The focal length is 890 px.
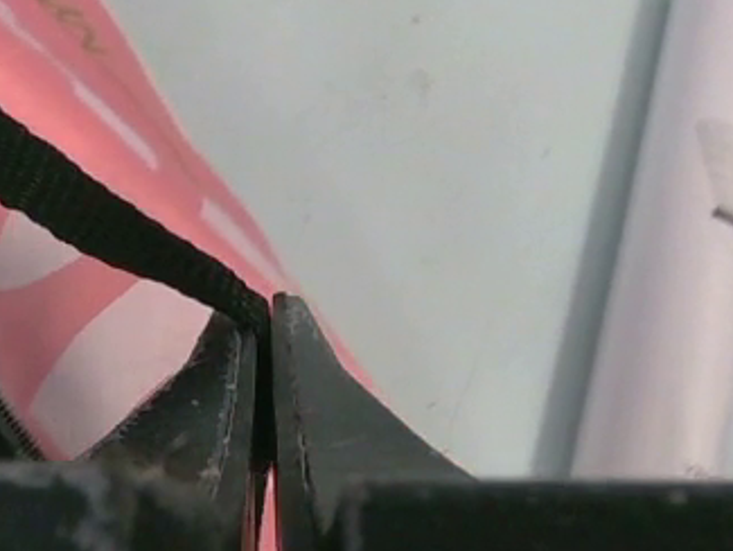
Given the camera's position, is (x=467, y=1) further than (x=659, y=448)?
Yes

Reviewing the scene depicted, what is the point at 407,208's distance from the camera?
431mm

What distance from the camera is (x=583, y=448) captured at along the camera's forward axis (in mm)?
430

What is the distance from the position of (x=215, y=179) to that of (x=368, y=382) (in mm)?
112

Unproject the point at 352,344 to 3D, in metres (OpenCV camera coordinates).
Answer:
(-0.008, 0.029, 0.394)

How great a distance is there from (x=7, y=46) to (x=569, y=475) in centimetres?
32.5

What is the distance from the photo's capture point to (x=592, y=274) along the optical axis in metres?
0.495

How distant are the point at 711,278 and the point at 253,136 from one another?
0.782ft

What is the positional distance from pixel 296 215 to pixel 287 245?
1.5cm

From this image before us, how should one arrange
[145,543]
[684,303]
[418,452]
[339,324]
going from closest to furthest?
[145,543], [418,452], [339,324], [684,303]

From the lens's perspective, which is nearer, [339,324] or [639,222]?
[339,324]

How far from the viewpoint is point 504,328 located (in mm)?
450

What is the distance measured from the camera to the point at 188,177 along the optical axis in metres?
0.351

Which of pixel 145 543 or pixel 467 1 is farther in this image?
pixel 467 1

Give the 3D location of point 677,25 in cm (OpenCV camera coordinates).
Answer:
(19.1, -15.6, 55.4)

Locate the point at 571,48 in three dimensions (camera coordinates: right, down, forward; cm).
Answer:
(12.2, -13.8, 53.5)

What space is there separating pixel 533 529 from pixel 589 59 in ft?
1.783

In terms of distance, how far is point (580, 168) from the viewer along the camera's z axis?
0.513 m

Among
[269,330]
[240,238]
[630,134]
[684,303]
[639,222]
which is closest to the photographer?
[269,330]

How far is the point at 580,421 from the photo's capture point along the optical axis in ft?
1.471

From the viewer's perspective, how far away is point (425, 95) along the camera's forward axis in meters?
0.455

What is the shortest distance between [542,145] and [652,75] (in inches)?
5.06

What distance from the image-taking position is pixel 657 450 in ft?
1.338
